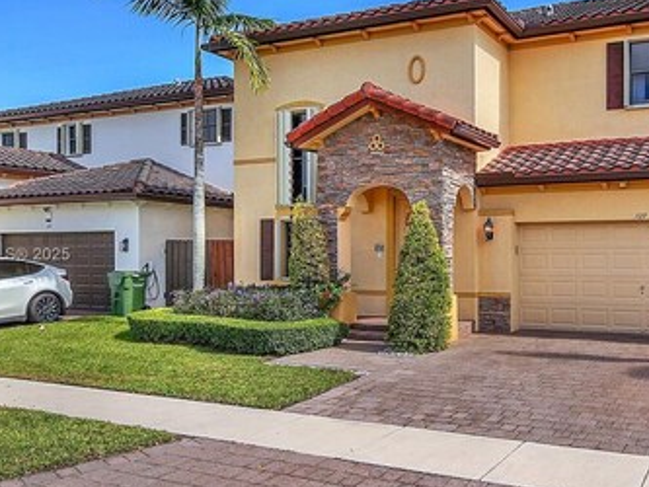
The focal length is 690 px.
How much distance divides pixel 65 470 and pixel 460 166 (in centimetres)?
956

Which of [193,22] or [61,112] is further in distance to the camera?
[61,112]

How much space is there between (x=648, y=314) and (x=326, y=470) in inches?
380

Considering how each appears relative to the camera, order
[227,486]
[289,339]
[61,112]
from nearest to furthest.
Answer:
[227,486], [289,339], [61,112]

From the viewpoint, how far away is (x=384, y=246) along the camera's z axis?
16044mm

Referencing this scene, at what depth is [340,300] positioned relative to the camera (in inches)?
561

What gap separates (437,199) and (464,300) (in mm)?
2804

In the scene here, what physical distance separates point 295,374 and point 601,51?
1027 cm

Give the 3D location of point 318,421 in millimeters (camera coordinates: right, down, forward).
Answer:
(-46, 2028, 7918)

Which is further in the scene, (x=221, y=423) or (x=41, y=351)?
(x=41, y=351)

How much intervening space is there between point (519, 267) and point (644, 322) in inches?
114

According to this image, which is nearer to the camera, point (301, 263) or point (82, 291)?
point (301, 263)

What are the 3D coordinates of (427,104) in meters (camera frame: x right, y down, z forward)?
(2.34, -3.14, 15.37)

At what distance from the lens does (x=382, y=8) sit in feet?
53.3

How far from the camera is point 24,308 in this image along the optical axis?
1730 centimetres

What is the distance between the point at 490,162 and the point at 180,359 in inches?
307

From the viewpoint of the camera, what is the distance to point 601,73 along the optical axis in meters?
14.9

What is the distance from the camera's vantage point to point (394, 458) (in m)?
6.46

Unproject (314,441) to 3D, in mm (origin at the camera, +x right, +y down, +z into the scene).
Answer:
(-82, 2033, 7158)

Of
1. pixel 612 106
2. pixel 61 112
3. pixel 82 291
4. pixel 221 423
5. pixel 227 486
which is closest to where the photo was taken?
pixel 227 486

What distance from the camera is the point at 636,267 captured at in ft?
44.0

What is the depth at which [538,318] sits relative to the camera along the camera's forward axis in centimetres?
1456

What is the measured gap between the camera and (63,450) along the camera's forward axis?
7.23 meters
